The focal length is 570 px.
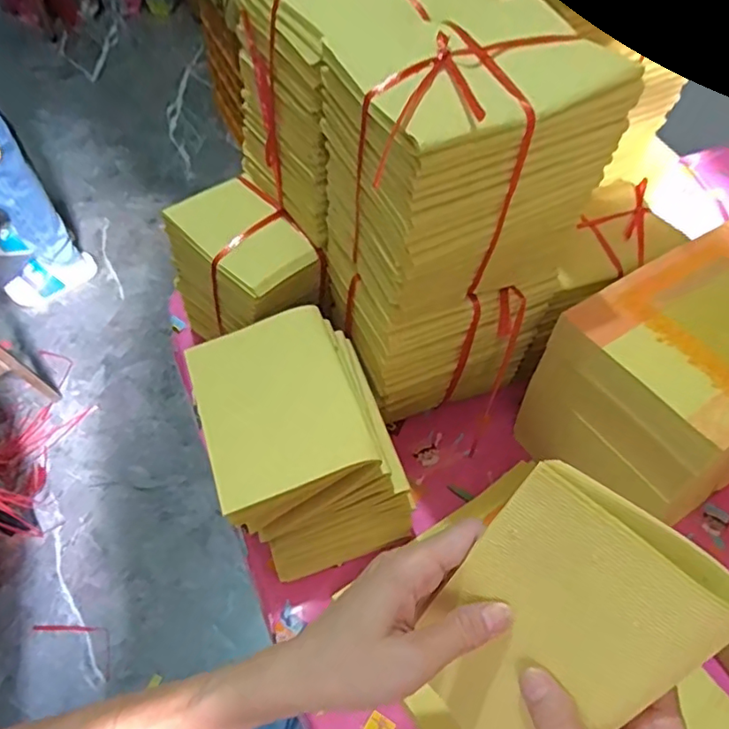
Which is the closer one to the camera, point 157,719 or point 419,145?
point 157,719

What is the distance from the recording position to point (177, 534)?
126.3 cm

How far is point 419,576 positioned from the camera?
26.0 centimetres

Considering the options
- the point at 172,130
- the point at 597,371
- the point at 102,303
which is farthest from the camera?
the point at 172,130

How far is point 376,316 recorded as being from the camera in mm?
458

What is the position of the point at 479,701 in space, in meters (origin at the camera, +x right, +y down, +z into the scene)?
(0.064, 0.188, 0.284)

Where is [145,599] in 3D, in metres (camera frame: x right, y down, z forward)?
(-0.472, 0.516, 1.176)

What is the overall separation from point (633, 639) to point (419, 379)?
31.5cm

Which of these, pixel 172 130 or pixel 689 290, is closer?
pixel 689 290

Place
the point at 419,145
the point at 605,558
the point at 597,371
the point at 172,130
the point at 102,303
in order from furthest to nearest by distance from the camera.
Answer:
the point at 172,130, the point at 102,303, the point at 597,371, the point at 419,145, the point at 605,558

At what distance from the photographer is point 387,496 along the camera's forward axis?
17.19 inches

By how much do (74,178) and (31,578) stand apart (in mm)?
1268

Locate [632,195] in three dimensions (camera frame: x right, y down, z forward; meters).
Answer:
(0.270, -0.161, 0.596)

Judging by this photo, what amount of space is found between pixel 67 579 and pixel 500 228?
3.921 ft

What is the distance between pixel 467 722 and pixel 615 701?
8.8 cm

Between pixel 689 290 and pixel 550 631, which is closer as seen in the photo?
pixel 550 631

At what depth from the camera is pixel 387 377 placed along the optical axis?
496mm

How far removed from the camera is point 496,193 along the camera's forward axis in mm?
382

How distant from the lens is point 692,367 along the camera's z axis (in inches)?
16.76

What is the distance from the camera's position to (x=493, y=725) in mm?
279

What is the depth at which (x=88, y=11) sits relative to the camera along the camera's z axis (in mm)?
2403

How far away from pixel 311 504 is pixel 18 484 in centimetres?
119.5

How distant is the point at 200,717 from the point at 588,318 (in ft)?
1.270
